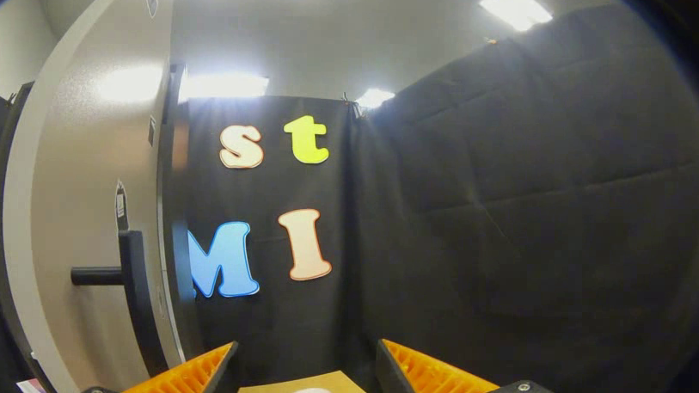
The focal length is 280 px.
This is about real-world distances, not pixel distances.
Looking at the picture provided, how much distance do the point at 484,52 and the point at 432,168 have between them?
0.523 m

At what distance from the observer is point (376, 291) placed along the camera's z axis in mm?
970

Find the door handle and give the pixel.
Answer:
(122, 278)

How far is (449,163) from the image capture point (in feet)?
2.813

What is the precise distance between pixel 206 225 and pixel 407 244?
69.8cm

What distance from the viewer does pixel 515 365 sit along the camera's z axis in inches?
20.76

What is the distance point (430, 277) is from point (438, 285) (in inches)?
1.72

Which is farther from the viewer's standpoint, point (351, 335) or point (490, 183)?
point (351, 335)

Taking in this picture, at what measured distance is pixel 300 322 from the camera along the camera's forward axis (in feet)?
2.865

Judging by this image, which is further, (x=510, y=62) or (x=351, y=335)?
(x=351, y=335)

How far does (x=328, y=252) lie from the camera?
3.263 ft

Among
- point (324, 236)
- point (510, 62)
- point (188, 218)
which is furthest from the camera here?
point (324, 236)

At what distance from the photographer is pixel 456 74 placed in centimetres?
84.6

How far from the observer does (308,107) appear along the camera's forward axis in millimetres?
1191

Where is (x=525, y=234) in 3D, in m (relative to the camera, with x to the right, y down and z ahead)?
(0.469, 0.096, 0.613)

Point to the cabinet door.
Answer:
(87, 206)

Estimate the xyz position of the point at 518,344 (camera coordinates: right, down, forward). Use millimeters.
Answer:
(487, 431, 547)

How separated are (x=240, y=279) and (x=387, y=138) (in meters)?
0.833

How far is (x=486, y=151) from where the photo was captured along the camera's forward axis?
74.7 cm
